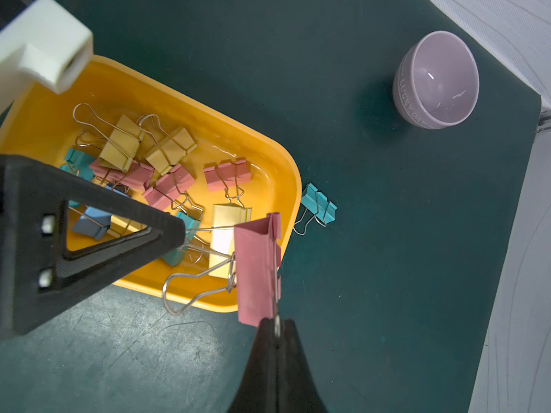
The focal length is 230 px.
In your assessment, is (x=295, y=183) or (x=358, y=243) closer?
(x=295, y=183)

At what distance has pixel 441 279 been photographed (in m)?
0.388

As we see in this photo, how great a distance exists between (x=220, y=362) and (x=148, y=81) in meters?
0.295

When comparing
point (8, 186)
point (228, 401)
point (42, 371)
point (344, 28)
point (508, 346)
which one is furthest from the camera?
point (508, 346)

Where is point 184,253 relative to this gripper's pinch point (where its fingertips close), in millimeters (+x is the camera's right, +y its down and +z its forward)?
(-105, 2, 173)

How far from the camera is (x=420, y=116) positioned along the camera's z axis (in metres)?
0.316

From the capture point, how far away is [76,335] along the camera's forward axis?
242 millimetres

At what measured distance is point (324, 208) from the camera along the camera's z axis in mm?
310

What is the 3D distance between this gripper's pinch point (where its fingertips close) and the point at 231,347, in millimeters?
230

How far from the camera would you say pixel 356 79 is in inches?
13.53

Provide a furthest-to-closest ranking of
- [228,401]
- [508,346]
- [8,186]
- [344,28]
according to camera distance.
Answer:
[508,346] → [344,28] → [228,401] → [8,186]

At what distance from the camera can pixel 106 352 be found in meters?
0.250

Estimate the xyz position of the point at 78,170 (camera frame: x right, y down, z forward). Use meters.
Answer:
(-0.191, -0.033, 0.220)

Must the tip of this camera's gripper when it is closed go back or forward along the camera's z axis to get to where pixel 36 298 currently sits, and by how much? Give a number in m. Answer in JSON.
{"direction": "back", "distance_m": 0.019}

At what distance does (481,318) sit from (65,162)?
0.637 meters

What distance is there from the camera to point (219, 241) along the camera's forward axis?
0.276 metres

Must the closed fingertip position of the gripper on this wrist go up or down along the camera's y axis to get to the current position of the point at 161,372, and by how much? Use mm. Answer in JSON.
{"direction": "down", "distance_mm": 128}

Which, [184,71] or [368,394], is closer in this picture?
[184,71]

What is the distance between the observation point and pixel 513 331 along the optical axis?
0.428 m

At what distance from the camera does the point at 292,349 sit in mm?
73

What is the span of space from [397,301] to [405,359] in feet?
0.281

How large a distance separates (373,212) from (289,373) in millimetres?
321

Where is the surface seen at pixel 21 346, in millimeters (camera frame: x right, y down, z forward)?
(-252, 129, 229)

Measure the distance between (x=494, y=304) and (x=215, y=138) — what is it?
0.550m

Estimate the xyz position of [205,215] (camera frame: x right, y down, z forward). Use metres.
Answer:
(-0.084, 0.009, 0.277)

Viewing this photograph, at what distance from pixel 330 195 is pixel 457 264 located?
0.262m

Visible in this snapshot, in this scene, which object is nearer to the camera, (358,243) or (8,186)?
(8,186)
